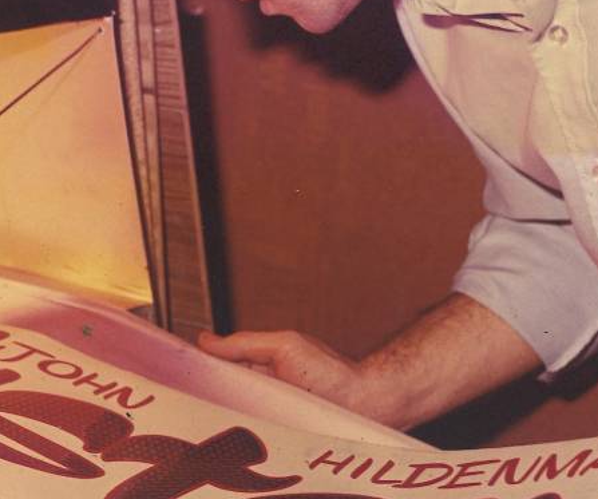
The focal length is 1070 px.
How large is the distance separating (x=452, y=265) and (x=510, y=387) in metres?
0.15

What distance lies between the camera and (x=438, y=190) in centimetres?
107

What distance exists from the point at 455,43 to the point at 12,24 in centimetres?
39

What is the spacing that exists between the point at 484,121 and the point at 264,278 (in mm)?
345

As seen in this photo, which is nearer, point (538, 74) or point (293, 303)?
point (538, 74)

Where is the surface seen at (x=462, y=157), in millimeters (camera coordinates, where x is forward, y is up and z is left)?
(1051, 91, -158)

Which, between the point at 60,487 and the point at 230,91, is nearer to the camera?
the point at 60,487

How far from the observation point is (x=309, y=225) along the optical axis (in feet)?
3.76

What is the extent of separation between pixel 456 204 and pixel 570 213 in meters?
0.21

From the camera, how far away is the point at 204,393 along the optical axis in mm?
826

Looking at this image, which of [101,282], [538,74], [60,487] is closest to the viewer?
[60,487]

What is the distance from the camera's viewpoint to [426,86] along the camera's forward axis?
1042 millimetres

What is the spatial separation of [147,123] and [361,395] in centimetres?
32

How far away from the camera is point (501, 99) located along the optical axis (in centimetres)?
93

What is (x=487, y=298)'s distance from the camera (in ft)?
3.20

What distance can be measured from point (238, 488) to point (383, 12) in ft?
1.75

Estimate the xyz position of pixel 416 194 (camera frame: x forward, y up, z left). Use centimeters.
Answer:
(108, 6, -12)

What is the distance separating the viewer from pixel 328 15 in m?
0.87

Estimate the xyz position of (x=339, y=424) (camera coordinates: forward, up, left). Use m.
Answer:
(0.79, -0.13, -0.03)

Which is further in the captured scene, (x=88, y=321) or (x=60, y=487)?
(x=88, y=321)

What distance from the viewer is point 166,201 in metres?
1.05

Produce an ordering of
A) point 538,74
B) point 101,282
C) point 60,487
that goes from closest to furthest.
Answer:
point 60,487
point 538,74
point 101,282

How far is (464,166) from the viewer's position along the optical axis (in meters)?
1.05
